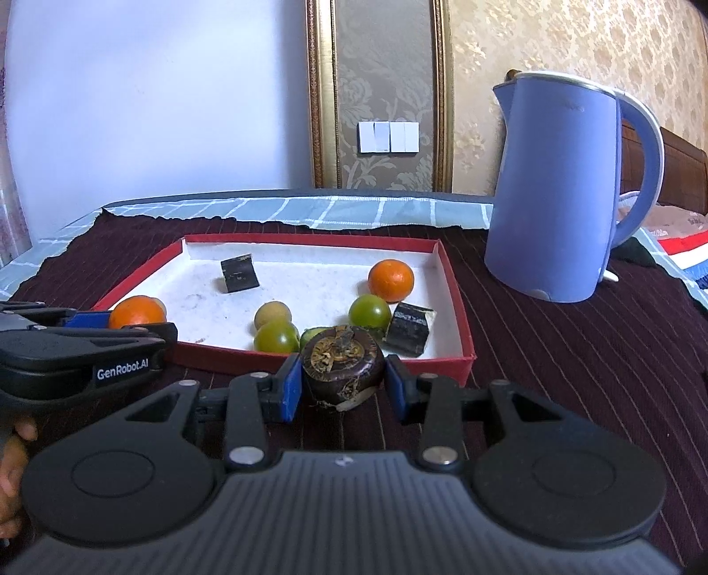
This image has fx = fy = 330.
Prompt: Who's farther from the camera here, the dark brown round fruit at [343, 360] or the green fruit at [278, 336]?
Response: The green fruit.

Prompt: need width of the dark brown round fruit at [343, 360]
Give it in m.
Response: 0.034 m.

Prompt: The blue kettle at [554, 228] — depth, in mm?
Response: 270 mm.

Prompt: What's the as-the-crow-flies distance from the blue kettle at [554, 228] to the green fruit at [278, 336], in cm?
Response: 26.7 cm.

